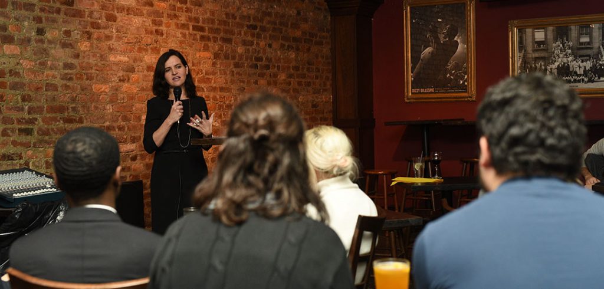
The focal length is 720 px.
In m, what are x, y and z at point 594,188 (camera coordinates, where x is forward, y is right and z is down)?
(4.32, 1.75, 0.26)

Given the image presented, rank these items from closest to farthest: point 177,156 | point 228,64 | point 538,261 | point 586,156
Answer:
point 538,261 < point 177,156 < point 586,156 < point 228,64

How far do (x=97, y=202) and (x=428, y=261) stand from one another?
0.94m

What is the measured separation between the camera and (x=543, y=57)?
794cm

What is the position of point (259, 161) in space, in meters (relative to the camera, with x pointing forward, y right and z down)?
(1.42, -0.08, 0.03)

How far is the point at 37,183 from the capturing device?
3898 mm

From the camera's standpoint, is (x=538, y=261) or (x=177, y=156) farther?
(x=177, y=156)

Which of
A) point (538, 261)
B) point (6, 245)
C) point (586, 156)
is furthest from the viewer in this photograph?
point (586, 156)

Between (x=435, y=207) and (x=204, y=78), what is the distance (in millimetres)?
2742

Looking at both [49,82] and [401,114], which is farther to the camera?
[401,114]

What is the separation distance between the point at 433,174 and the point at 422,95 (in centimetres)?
195

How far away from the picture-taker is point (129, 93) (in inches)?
233

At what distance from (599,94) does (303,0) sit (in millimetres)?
3373

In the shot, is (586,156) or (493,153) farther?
(586,156)

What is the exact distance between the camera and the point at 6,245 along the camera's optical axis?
360 centimetres

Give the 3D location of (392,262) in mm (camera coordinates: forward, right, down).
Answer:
(1976, 248, 324)

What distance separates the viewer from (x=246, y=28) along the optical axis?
731 cm

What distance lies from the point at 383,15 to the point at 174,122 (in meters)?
4.80

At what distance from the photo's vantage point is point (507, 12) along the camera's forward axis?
815 centimetres

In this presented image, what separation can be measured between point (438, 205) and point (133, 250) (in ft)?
20.8

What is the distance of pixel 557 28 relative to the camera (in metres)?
7.87

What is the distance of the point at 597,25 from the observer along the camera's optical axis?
774 cm

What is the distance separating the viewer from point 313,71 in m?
8.26
